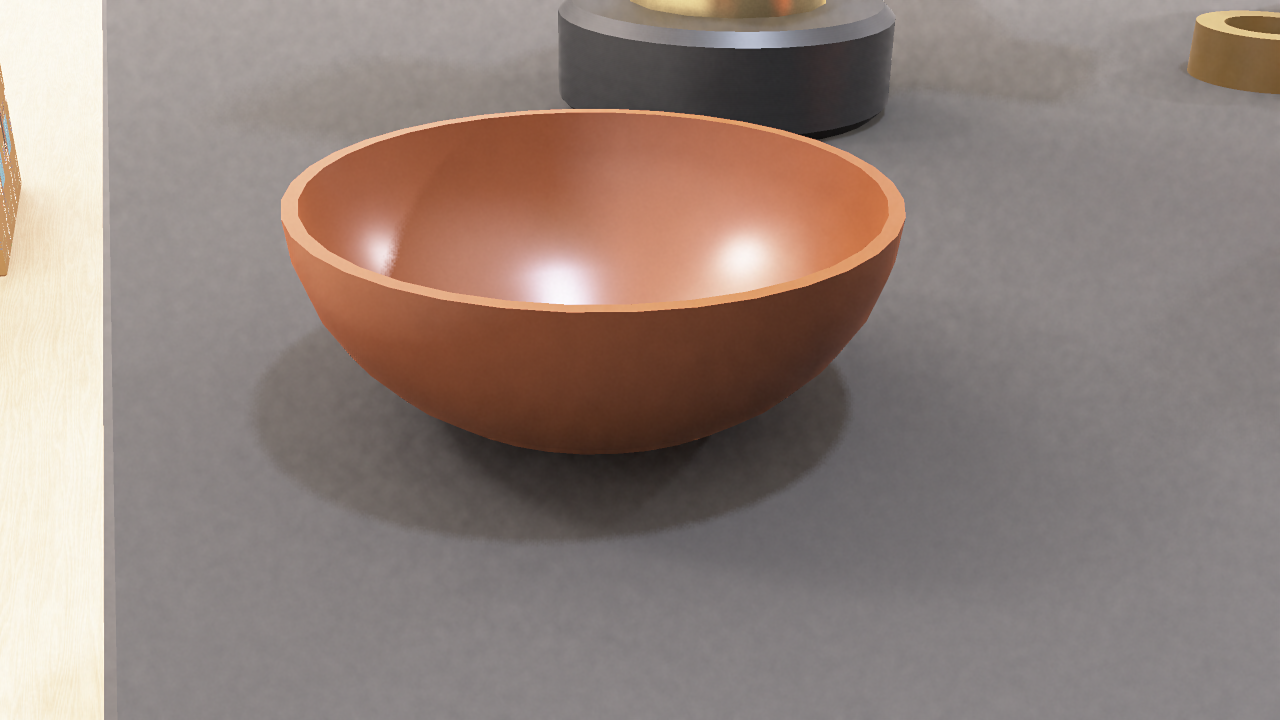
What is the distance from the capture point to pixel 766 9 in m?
0.44

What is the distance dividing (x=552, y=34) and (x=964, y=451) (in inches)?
14.09

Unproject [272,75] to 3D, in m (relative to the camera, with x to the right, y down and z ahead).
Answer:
(-0.131, -0.102, 0.509)

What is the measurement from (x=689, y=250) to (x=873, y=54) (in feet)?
0.53

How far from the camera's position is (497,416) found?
23.4 cm

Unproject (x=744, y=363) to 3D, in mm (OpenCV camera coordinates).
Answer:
(17, 1, 228)

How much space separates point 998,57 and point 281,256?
1.036ft

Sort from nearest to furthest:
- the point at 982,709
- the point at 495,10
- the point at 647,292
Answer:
the point at 982,709
the point at 647,292
the point at 495,10

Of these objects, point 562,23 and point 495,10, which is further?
point 495,10

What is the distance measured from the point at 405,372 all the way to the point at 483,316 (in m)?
0.02

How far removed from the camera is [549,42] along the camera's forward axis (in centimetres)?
56.2

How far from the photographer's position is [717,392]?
23.1 centimetres

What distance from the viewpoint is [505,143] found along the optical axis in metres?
0.31

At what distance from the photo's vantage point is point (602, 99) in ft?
1.46

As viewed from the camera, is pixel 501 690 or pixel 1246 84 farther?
pixel 1246 84

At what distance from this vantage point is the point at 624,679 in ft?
0.66

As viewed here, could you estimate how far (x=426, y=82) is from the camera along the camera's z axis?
503 millimetres
